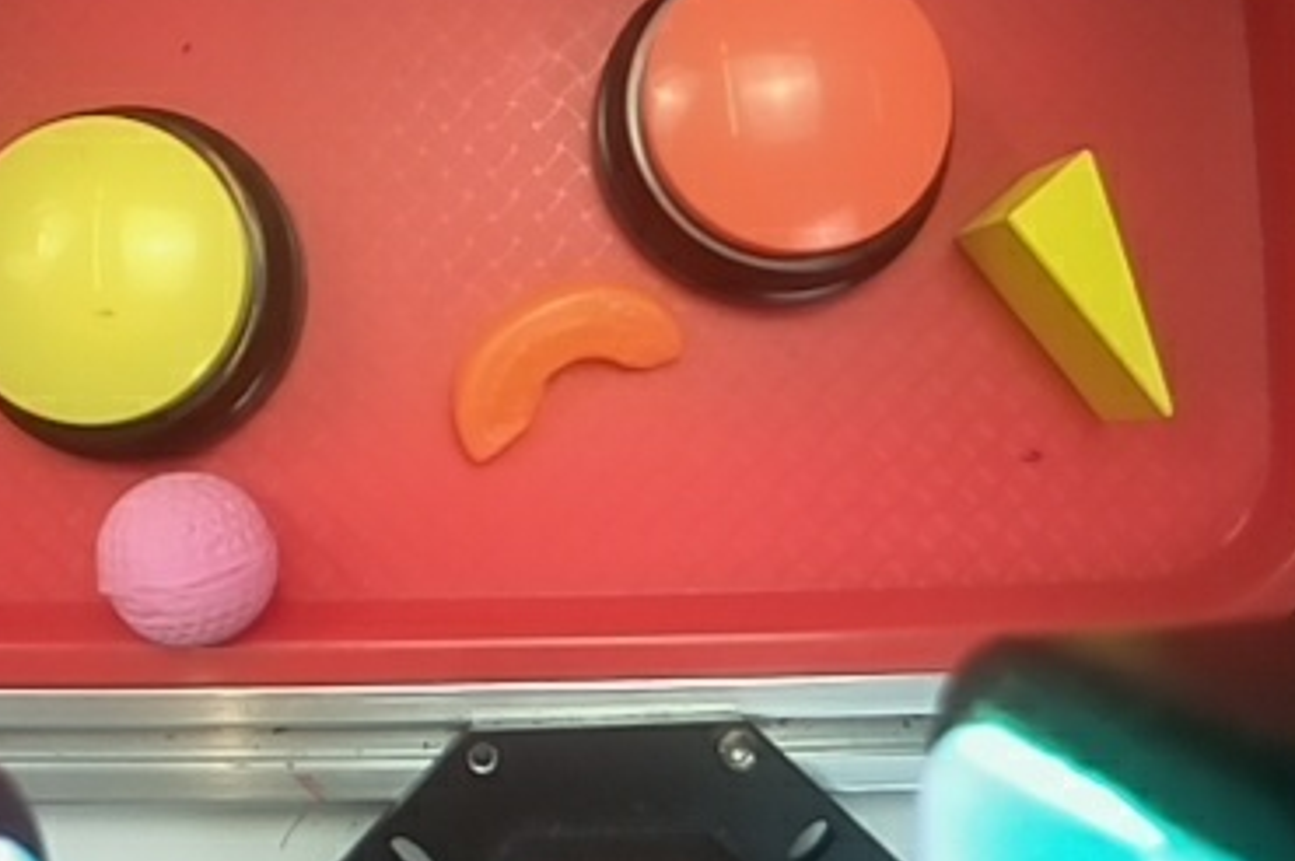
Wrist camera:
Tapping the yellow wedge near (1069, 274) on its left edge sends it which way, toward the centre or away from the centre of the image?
away from the centre

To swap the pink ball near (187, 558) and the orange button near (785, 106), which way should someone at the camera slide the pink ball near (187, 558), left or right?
right

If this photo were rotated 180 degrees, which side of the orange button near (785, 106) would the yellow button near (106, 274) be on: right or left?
right

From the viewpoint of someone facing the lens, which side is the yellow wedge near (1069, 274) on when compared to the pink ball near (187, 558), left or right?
left

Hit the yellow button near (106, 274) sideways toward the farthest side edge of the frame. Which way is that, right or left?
right

